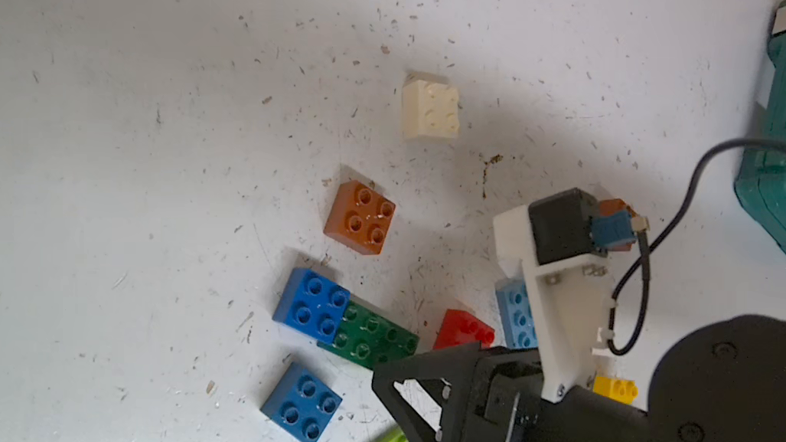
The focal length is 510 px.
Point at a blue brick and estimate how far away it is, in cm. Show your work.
Location: (301, 404)
Opposite edges: (276, 386), (328, 423)
Apparent size = sqrt((328 - 276)^2 + (423 - 386)^2) = 64 px
Physical size: about 3.6 cm
Distance from the camera = focal length * physical size / apparent size = 510 * 3.6 / 64 = 28.7 cm
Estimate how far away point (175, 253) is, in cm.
26.3
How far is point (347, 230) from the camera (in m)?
0.297
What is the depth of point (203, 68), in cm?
26.8
